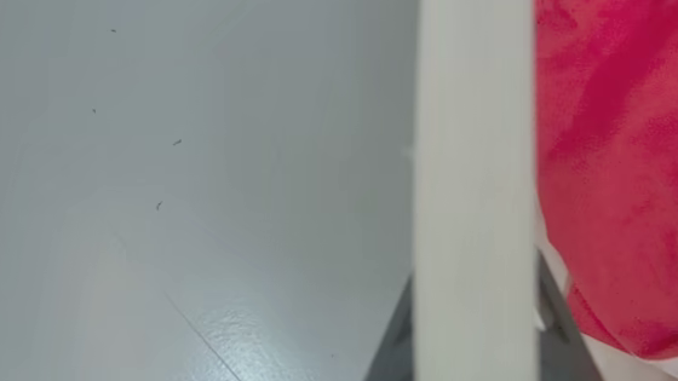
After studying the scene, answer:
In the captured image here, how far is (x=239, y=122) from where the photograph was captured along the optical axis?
19.8 cm

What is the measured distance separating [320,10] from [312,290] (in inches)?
3.61

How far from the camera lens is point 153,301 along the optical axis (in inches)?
8.04

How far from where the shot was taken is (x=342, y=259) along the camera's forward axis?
0.659 feet

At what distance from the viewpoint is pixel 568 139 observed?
0.553 ft

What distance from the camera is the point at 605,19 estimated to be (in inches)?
6.32

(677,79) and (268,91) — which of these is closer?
(677,79)

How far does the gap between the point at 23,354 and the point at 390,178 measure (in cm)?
12.3

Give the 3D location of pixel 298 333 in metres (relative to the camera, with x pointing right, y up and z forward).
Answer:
(-0.012, -0.047, 0.204)

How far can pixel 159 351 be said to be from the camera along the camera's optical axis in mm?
205

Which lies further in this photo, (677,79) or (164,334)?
(164,334)

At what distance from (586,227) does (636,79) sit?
0.05 meters

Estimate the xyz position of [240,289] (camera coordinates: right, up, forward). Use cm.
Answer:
(-3.0, -3.2, 20.4)

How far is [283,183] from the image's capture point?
0.20m

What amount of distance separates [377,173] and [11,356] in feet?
0.40

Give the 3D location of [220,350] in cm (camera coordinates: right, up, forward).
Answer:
(-3.6, -5.1, 20.5)

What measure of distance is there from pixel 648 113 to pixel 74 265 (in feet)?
0.59

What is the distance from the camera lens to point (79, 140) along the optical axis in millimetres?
200

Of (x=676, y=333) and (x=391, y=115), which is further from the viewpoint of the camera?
(x=391, y=115)

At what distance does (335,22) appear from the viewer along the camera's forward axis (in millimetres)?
194

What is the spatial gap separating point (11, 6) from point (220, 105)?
65mm
